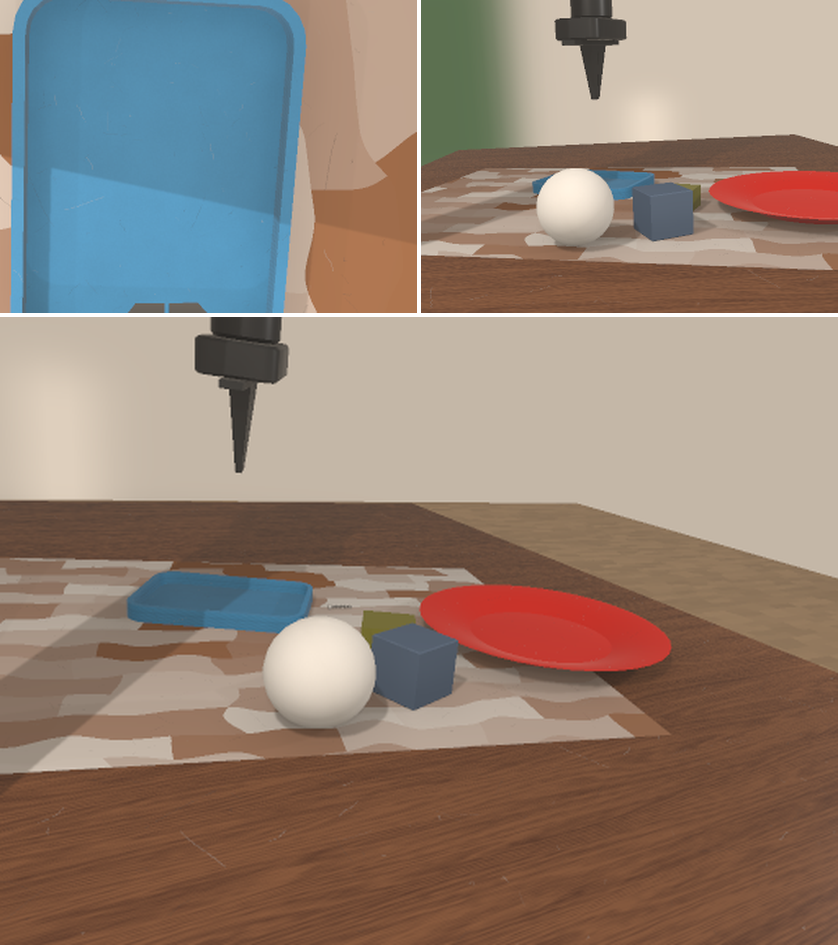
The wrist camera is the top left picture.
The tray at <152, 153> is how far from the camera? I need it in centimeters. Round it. About 25 centimeters from the camera.
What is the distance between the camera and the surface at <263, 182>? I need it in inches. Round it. Around 10 inches.
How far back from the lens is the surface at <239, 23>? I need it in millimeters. About 252 millimeters.
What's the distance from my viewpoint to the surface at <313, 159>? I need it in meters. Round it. Maybe 0.26 meters.
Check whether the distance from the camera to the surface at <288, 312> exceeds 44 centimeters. no
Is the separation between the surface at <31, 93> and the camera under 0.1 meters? no
